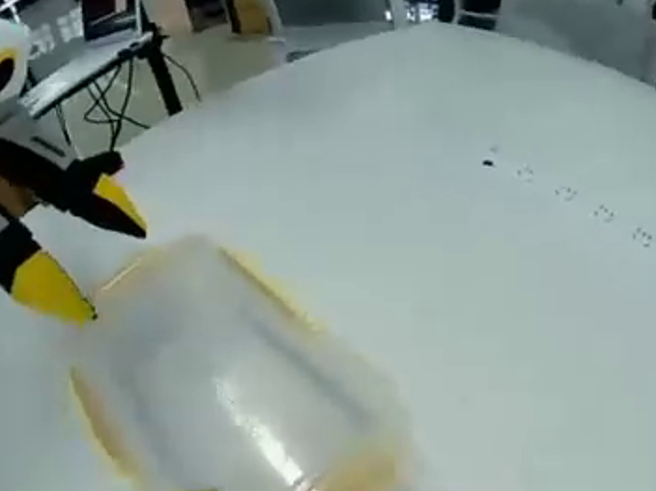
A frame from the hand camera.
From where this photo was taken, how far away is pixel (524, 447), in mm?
175
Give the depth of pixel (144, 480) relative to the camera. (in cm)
19.0
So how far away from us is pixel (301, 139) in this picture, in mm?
458
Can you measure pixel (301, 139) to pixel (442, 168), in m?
0.173
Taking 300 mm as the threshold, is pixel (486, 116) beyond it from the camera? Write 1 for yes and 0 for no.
1
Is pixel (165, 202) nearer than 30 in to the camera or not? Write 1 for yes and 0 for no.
1
